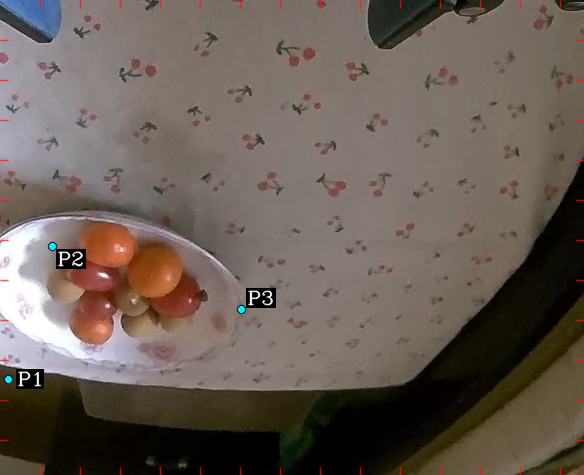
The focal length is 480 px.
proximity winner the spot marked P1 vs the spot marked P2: The spot marked P2.
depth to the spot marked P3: 321 mm.
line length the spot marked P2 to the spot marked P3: 136 mm.
